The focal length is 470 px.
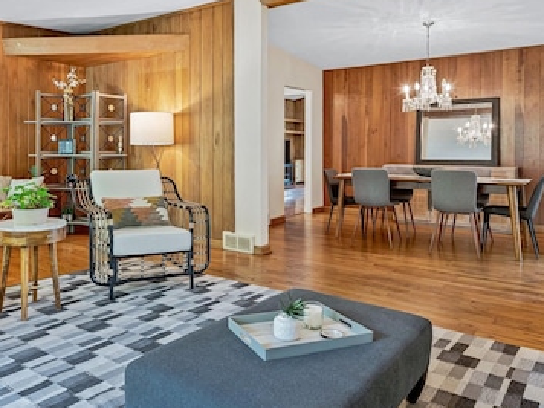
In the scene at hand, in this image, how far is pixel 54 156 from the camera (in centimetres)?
558

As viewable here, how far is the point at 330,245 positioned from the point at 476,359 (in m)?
2.87

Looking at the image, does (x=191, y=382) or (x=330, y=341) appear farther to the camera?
(x=330, y=341)

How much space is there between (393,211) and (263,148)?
2.38m

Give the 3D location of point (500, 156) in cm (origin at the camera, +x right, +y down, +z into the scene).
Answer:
(313, -70, 706)

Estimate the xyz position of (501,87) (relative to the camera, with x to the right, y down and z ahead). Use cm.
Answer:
(314, -164, 693)

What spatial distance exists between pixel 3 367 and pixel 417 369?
1.83m

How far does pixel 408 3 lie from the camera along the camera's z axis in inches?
187

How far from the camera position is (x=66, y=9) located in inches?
184

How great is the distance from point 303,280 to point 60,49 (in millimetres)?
3788

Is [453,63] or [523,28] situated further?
[453,63]

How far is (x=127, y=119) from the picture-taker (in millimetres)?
5660

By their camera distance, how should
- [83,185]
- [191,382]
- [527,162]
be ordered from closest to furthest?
[191,382] → [83,185] → [527,162]

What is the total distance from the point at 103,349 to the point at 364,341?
4.55 feet

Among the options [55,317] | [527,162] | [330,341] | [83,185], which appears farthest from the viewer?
[527,162]

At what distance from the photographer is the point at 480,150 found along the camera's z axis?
7.14 meters

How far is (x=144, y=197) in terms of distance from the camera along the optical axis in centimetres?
371

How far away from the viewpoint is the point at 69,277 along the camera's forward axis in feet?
12.0

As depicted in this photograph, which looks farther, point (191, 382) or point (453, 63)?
point (453, 63)

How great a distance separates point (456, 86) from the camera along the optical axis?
23.6ft

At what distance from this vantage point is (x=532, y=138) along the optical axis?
22.5 ft

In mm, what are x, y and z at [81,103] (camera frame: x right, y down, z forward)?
(-2554, -1346, 5949)

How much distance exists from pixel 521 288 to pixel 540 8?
9.67 ft
